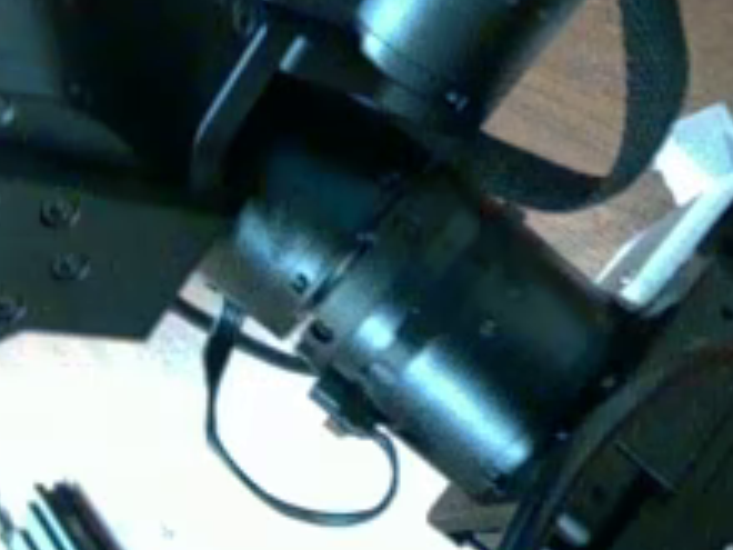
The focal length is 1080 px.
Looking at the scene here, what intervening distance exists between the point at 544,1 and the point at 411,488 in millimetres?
299

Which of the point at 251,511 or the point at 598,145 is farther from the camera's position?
the point at 251,511

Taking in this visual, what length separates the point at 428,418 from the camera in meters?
0.216

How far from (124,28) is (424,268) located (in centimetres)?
7.2

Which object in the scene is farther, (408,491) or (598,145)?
(408,491)

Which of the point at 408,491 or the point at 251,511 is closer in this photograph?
the point at 408,491

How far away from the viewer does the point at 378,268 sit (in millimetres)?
206

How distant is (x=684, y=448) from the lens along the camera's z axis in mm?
203

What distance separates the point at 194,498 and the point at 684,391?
16.25 inches

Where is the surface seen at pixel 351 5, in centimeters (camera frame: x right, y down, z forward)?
(-0.2, -4.6, 18.9)

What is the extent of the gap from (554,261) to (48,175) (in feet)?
0.330

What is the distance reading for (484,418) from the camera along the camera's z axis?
212 mm

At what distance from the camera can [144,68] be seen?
0.676 feet

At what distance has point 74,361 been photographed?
687 mm

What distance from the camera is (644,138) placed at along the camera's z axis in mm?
204

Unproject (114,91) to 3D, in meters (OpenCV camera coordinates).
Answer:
(-0.043, -0.031, 0.193)

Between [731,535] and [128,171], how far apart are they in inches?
5.23

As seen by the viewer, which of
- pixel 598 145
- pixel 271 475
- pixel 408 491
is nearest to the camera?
pixel 598 145

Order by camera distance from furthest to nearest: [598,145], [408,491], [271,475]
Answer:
[271,475], [408,491], [598,145]

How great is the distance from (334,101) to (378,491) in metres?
0.292

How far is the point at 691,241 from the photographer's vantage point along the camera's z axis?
246mm

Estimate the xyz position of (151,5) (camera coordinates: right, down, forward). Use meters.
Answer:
(-0.039, -0.050, 0.208)

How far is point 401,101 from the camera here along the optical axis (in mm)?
197
